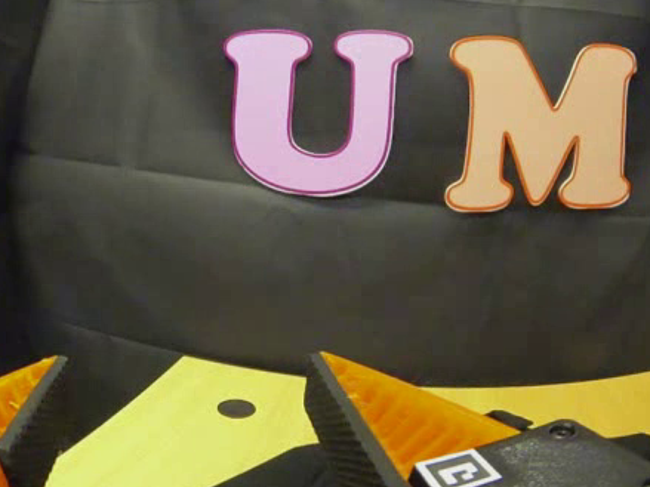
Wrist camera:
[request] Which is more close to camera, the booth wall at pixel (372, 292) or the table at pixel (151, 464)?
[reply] table
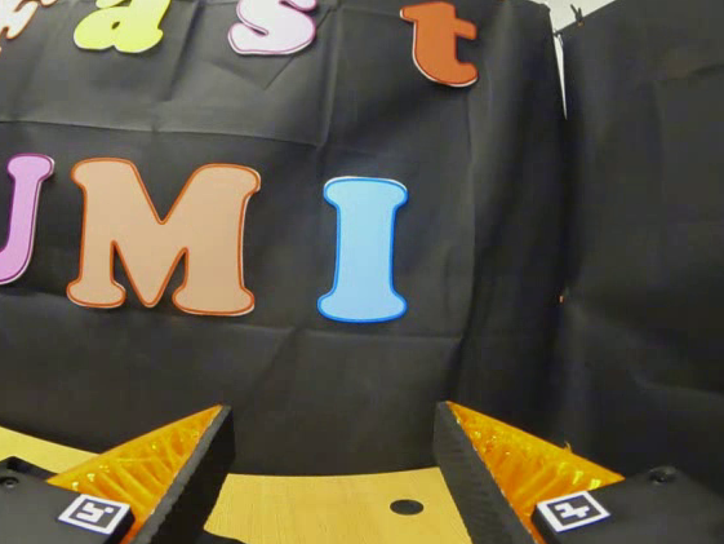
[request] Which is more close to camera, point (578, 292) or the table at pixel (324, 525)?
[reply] table at pixel (324, 525)
